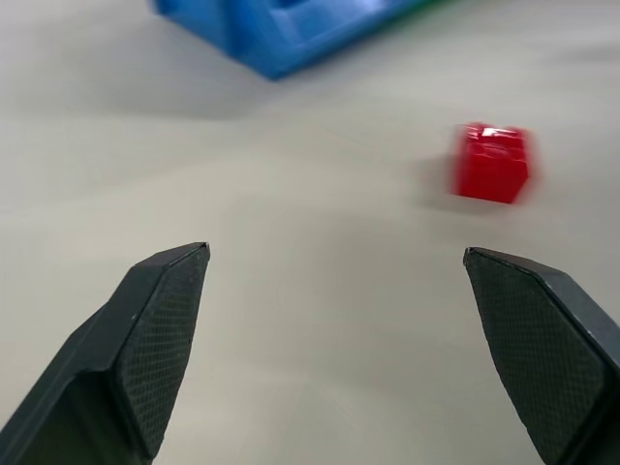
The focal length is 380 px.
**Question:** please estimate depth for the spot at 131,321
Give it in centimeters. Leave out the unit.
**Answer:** 6.2

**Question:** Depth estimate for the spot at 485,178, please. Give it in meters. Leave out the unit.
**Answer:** 0.170

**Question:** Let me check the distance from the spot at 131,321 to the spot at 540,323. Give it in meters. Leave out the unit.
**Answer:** 0.072

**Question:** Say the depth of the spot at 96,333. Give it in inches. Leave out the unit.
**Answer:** 2.4

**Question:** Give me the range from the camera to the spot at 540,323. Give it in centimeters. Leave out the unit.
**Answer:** 7.0

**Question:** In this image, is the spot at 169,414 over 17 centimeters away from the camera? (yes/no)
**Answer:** No.

